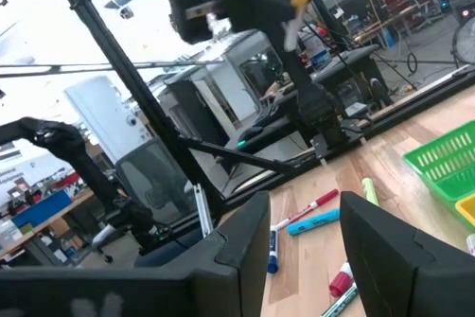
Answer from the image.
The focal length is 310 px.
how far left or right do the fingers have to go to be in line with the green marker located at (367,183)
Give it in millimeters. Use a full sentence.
The lateral move that lines the hand up with the green marker located at (367,183) is 142 millimeters right.
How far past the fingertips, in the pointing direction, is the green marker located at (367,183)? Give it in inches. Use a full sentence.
The axial distance from the jaws to the green marker located at (367,183) is 14.5 inches.
